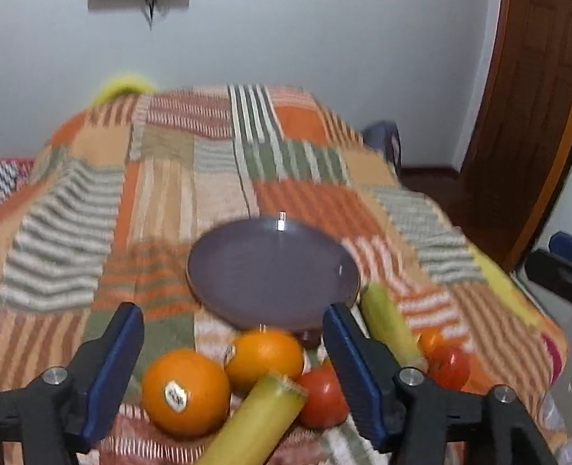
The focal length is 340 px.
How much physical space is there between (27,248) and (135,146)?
284mm

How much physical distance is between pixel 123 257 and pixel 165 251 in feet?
0.178

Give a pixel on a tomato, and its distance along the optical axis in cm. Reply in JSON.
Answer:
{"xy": [323, 396], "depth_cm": 22.6}

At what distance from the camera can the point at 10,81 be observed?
0.970 metres

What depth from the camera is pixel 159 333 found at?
0.295m

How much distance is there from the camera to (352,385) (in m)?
0.088

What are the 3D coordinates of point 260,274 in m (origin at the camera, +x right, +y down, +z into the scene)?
(-0.028, 0.047, 0.378)

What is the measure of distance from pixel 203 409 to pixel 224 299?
139 mm

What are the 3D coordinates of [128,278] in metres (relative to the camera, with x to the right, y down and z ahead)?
(-0.171, 0.052, 0.346)

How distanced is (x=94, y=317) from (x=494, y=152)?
2326 millimetres

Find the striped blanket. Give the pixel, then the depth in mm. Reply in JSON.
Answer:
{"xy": [178, 174], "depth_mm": 503}

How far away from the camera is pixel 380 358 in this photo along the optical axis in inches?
3.49

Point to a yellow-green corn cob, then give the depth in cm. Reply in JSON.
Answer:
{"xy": [242, 446], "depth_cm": 18.1}

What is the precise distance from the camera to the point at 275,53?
1383 mm

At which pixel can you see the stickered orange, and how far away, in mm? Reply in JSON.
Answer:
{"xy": [187, 391], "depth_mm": 207}

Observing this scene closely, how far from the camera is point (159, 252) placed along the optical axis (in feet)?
1.225

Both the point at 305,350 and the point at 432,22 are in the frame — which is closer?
the point at 305,350

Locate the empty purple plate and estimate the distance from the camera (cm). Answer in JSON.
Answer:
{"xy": [273, 274], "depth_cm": 38.2}

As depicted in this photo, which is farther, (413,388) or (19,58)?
(19,58)

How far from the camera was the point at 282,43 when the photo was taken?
53.68 inches

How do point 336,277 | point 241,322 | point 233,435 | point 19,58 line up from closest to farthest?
1. point 233,435
2. point 241,322
3. point 336,277
4. point 19,58

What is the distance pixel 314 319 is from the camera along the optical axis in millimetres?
325
